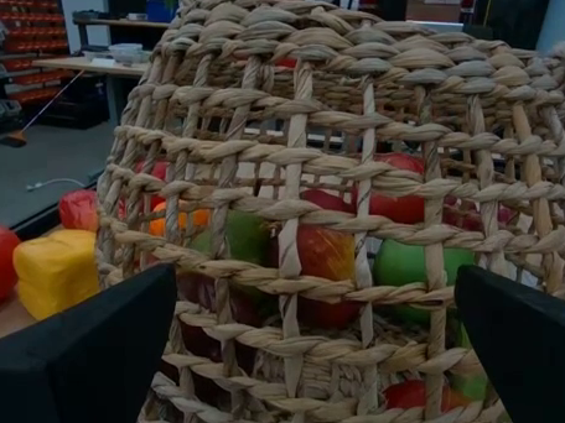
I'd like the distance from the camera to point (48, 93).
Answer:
Close to 4.127 m.
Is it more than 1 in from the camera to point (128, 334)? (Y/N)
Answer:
Y
